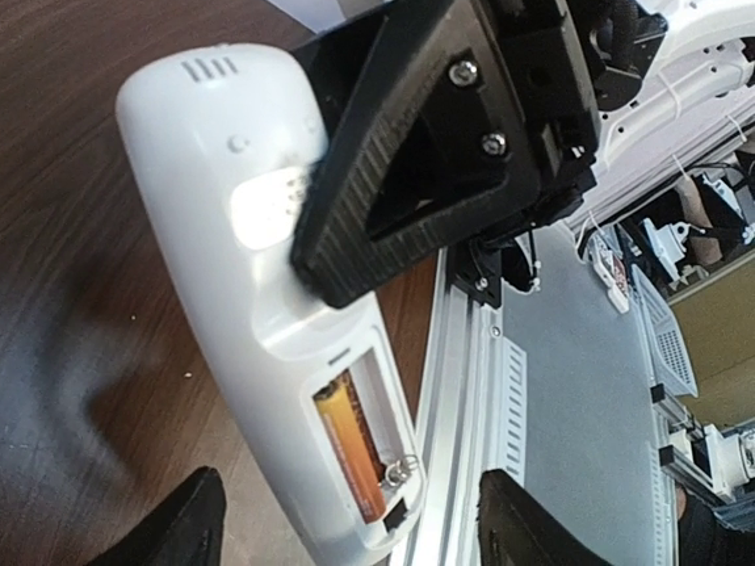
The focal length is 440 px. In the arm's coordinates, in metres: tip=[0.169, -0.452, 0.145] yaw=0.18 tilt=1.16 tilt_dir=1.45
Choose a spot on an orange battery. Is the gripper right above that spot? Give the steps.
Orange battery: pixel (332, 402)
Going straight down, the gripper lands at: (342, 494)
Gap right in the image: about -0.011 m
Gap up in the image: about 0.018 m
Image right, in the arm's axes = (cos(yaw), sin(yaw)) = (cos(0.18), sin(0.18)) = (0.984, 0.179)
Image up, in the arm's axes = (-sin(yaw), cos(yaw)) = (-0.179, 0.984)
Move = gap right * image right + gap up * image up = -0.011 * (0.984, 0.179) + 0.018 * (-0.179, 0.984) = (-0.014, 0.016) m
Target = tip + move = (0.169, -0.452) + (-0.014, 0.016) = (0.155, -0.436) m
Length of the move = sqrt((-0.014)^2 + 0.016^2) = 0.021 m
Lined up (within 0.02 m)? 0.021 >= 0.02, so no
